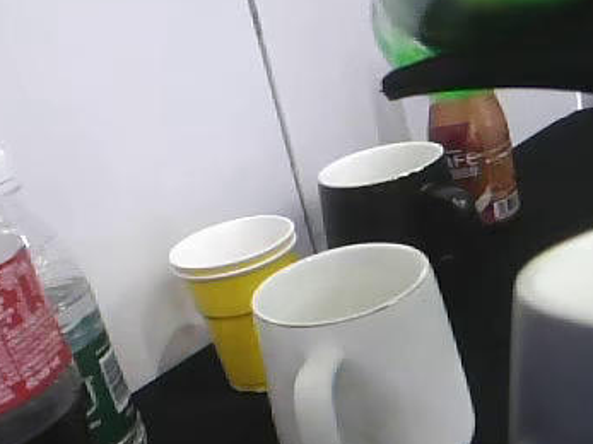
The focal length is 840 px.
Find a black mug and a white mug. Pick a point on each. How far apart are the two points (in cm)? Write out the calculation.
Black mug: pixel (392, 192), depth ≈ 51.9 cm
White mug: pixel (369, 397), depth ≈ 34.4 cm
Gap across the image ≈ 11.5 cm
Depth gap = 51.9 − 34.4 = 17.5 cm
Straight-line distance = √(gap across the image² + depth gap²) = √(11.5² + 17.5²) = 20.9 cm
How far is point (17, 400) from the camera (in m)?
0.27
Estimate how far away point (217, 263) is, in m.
0.45
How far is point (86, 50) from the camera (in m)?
0.48
